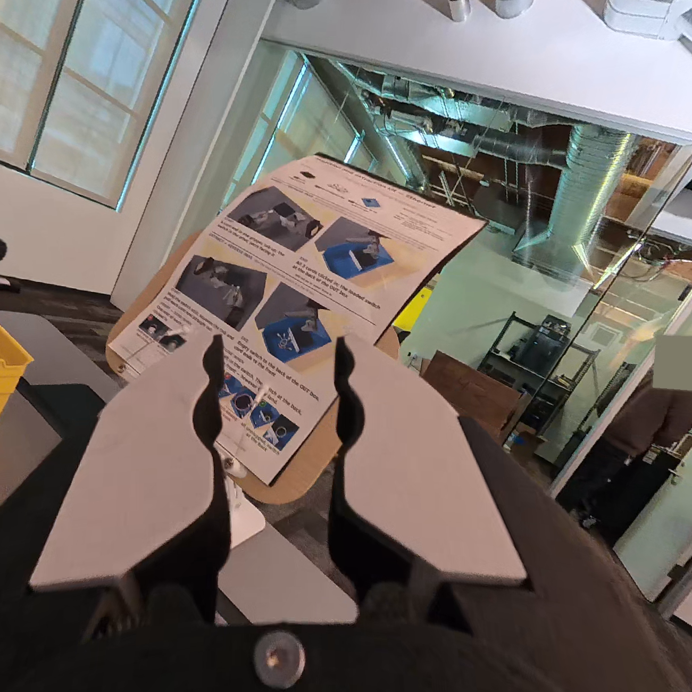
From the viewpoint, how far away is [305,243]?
530mm

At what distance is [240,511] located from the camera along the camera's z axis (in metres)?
0.582

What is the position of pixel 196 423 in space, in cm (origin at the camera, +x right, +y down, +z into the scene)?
(-3.4, 1.7, 8.8)

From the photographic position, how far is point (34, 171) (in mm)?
2611

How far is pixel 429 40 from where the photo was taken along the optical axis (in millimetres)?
2802

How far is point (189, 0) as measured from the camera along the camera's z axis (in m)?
3.061

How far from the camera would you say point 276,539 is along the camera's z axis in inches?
22.77

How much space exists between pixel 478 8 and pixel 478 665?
3.403 metres

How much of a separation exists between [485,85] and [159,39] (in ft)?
7.444

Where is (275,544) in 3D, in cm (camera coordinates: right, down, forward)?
(-10.4, 27.4, 57.0)

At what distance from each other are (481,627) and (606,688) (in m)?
0.014

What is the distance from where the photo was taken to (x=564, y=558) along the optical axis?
7.0cm

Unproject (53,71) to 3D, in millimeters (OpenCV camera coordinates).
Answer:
(-1850, -1710, 2481)

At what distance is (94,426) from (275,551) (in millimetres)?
542

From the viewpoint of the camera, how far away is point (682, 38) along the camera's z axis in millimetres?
2390

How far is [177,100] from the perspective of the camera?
3.234 metres

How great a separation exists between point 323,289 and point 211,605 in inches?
14.13

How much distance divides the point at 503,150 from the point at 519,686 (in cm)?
478.5
